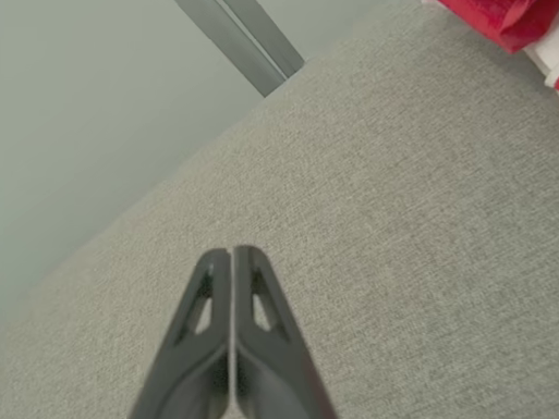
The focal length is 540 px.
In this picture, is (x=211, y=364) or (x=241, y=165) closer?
(x=211, y=364)

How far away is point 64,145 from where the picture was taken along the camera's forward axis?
2.448ft

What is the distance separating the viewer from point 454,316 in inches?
7.65

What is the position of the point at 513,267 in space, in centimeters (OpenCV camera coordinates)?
(7.9, 2.0, 19.3)

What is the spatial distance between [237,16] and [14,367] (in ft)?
1.597

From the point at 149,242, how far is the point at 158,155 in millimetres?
414

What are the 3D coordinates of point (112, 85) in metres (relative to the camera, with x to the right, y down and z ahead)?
(-0.224, -0.167, 0.705)

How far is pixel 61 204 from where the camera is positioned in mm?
802

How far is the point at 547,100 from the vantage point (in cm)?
23.0

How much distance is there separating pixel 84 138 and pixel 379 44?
20.42 inches

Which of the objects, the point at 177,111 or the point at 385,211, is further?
the point at 177,111

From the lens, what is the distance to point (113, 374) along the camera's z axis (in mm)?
299

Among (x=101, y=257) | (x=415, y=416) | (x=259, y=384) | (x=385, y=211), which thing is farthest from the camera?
(x=101, y=257)

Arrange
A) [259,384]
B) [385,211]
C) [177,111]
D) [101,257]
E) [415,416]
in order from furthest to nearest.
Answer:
[177,111] > [101,257] > [385,211] > [415,416] > [259,384]

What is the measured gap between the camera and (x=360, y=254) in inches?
9.39

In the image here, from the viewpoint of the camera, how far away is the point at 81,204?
0.806 m

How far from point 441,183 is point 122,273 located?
0.235 meters

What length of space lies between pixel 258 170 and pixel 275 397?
274 mm

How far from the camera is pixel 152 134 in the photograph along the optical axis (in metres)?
0.752

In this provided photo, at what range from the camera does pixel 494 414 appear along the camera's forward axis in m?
0.168

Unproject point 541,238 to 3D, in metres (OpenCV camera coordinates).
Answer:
(0.088, 0.010, 0.194)

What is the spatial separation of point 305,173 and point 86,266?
0.231 meters
